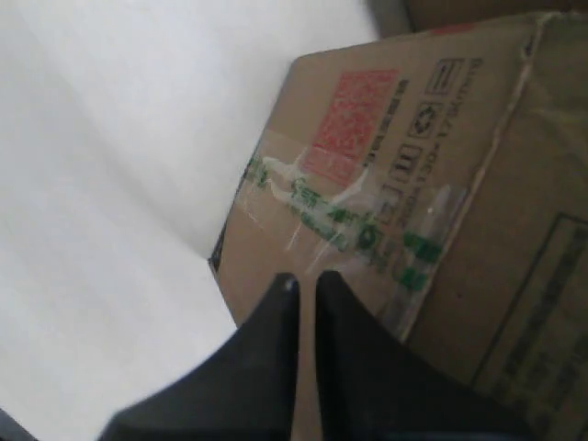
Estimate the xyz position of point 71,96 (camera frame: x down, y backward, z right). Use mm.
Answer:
(-51, -214, -104)

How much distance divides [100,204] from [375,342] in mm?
188

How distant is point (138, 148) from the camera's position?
0.231 m

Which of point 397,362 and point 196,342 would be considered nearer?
point 397,362

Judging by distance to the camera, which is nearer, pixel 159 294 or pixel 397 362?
pixel 397 362

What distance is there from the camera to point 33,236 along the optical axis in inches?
8.74

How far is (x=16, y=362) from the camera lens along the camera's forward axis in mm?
235

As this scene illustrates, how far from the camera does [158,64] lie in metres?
0.225

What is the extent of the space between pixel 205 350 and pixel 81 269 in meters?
0.089

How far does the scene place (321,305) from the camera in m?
0.103

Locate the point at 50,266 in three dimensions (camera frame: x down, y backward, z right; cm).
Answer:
(3.1, -22.9, -12.2)

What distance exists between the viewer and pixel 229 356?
0.074m

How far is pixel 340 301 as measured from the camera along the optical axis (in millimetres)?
98

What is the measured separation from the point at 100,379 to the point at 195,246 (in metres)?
0.091

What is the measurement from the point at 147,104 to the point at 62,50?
4.3cm

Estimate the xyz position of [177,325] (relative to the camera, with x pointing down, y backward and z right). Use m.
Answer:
(0.070, -0.265, -0.067)

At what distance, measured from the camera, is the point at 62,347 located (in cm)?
24.3

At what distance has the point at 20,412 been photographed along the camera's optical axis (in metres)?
0.244

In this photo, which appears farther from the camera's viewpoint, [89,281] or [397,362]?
[89,281]

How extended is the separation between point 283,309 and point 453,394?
0.039m

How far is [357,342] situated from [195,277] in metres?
0.194
